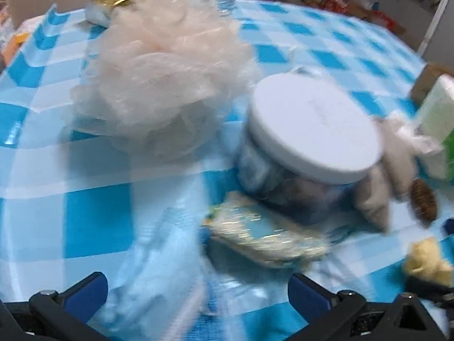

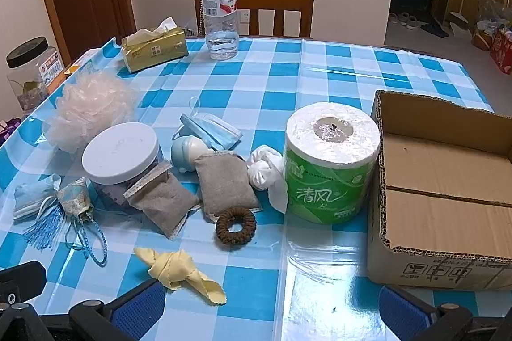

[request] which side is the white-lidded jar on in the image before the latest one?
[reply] right
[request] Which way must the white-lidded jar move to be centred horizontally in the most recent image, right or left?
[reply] right
